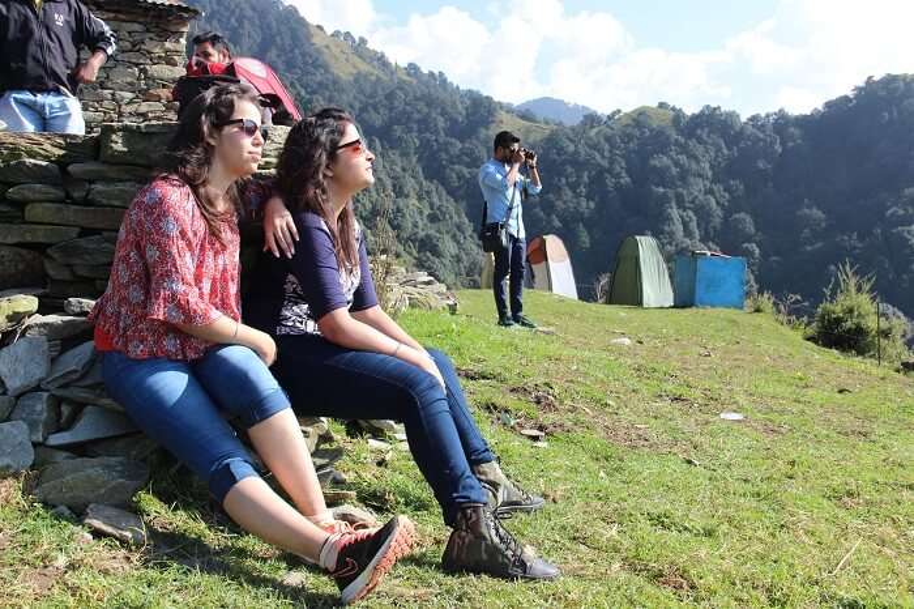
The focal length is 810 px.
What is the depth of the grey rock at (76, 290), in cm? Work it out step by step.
Edge pixels: (46, 287), (104, 289)
Physical size ≈ 25.3 cm
Apparent size = √((104 - 46)² + (289 - 287)²) = 58 px
Depth = focal length · physical size / apparent size = 810 · 25.3 / 58 = 353.3 cm
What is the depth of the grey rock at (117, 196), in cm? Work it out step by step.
Edge pixels: (86, 194), (136, 194)
Physical size ≈ 20.9 cm
Apparent size = 136 - 86 = 50 px
Depth = focal length · physical size / apparent size = 810 · 20.9 / 50 = 338.6 cm
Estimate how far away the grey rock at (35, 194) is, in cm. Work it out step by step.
Edge pixels: (5, 193), (65, 193)
Physical size ≈ 25.2 cm
Apparent size = 65 - 5 = 60 px
Depth = focal length · physical size / apparent size = 810 · 25.2 / 60 = 340.2 cm
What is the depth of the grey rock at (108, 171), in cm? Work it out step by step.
Edge pixels: (66, 171), (151, 172)
Physical size ≈ 35.7 cm
Apparent size = √((151 - 66)² + (172 - 171)²) = 85 px
Depth = focal length · physical size / apparent size = 810 · 35.7 / 85 = 340.2 cm
